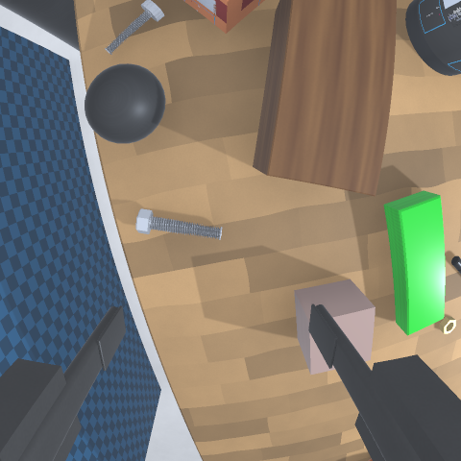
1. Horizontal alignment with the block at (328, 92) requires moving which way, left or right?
Right
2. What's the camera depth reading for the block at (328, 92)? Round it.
Approximately 11 centimetres
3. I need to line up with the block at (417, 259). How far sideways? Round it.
12 centimetres right
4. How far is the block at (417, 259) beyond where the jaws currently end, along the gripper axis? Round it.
Approximately 4 centimetres
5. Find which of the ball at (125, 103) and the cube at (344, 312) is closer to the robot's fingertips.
The cube
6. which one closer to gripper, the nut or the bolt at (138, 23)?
The bolt
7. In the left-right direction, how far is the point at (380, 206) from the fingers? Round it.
10 centimetres right
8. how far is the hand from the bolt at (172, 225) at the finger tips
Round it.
Approximately 7 centimetres
